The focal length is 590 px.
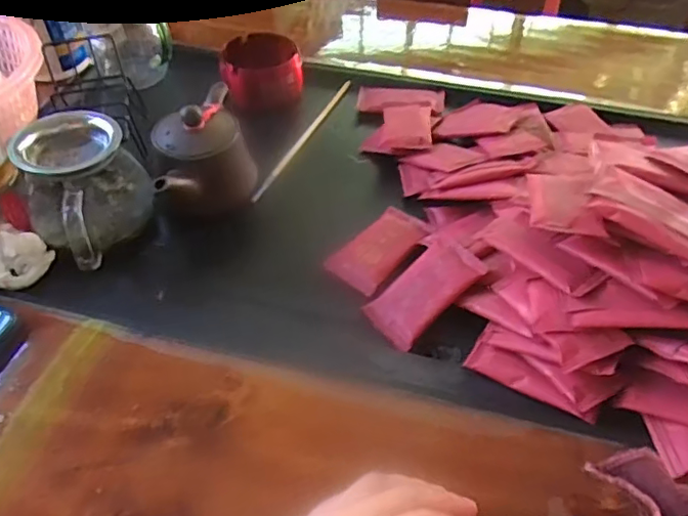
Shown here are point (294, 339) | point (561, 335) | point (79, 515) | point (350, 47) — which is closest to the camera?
point (79, 515)

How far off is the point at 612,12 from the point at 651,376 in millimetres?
2331

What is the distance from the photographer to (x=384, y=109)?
610mm

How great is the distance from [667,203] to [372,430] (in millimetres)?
240

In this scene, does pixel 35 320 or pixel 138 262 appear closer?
pixel 35 320

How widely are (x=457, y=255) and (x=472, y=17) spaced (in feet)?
1.271

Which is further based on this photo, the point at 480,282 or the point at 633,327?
the point at 480,282

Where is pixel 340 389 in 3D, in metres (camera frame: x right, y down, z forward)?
(-0.002, 0.088, 0.395)

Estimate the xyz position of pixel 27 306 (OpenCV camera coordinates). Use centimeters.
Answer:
(-23.7, 3.6, 44.4)

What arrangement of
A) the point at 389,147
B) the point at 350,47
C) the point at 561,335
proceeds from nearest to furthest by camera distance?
the point at 561,335
the point at 389,147
the point at 350,47

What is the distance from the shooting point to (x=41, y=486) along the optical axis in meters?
0.358

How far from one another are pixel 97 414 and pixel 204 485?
9.2cm

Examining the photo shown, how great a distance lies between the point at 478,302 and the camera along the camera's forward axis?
433 mm

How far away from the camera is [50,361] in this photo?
0.416 meters

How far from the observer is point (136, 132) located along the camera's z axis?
0.543 meters

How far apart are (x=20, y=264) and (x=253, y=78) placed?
0.926 ft

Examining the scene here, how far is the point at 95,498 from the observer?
353mm

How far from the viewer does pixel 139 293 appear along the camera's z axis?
475 mm

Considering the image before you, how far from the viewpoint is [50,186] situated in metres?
0.457

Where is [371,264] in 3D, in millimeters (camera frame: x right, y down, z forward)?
(22, 5, 480)

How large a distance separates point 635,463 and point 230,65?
1.659ft

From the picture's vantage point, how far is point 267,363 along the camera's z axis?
41.2cm

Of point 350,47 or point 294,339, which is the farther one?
point 350,47
